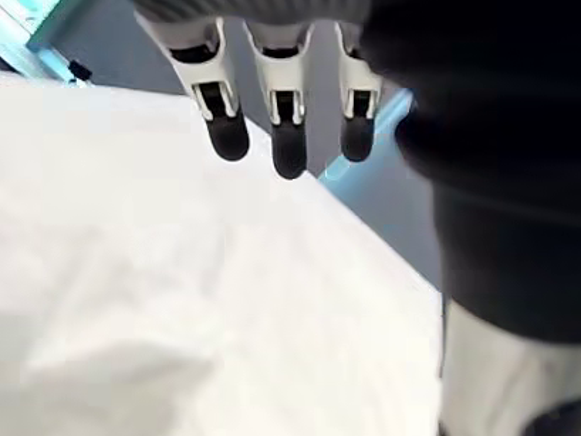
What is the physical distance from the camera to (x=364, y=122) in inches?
6.85

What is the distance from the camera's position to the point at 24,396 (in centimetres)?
15.5

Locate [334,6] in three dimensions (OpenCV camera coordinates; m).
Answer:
(0.008, -0.039, 0.078)

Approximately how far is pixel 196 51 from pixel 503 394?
119 millimetres

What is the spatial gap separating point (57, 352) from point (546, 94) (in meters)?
0.19

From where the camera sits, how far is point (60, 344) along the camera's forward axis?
0.596ft

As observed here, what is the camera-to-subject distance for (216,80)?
0.15 m

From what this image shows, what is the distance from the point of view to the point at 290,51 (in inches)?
6.20

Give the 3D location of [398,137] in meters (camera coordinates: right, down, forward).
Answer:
(0.017, -0.012, 0.064)

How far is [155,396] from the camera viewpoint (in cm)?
19.2

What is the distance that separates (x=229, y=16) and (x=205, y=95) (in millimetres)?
62

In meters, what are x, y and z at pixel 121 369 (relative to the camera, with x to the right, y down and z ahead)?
(-0.071, 0.064, 0.190)

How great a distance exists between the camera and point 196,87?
0.490 feet

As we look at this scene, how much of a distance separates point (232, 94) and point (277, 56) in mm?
22

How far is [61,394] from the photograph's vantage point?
0.17 metres

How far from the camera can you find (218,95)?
0.504ft
